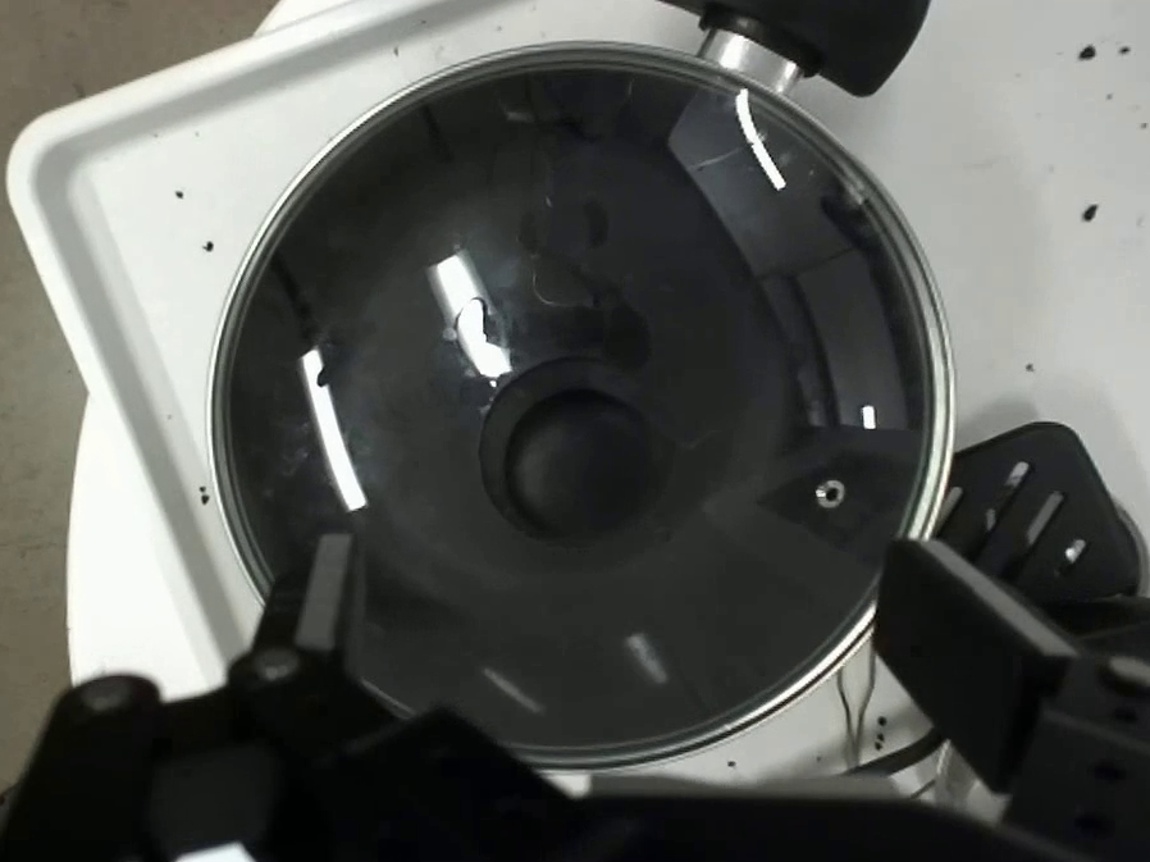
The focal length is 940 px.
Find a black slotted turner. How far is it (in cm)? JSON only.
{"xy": [1028, 512], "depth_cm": 39.6}
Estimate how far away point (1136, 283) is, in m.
0.408
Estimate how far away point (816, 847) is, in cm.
9.0
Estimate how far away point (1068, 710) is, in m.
0.105
